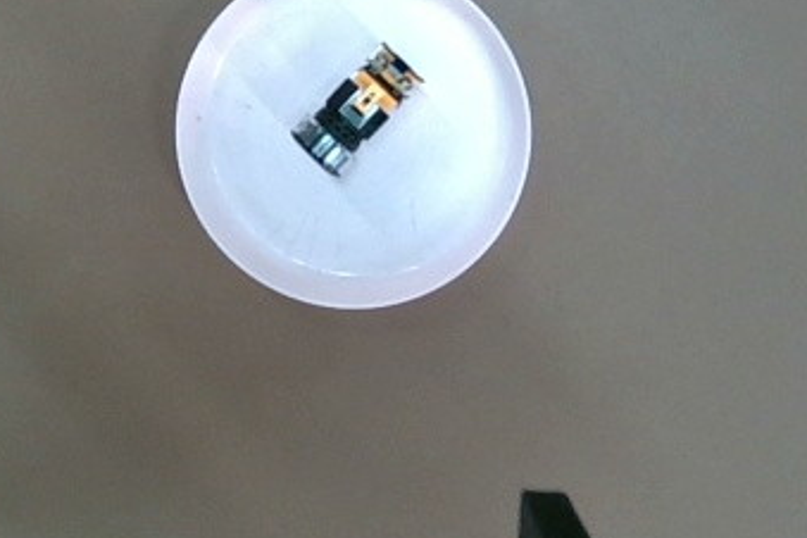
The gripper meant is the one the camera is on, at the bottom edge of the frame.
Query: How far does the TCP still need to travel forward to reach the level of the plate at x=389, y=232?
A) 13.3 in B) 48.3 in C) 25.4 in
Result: A)
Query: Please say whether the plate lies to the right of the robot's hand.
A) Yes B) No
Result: A)
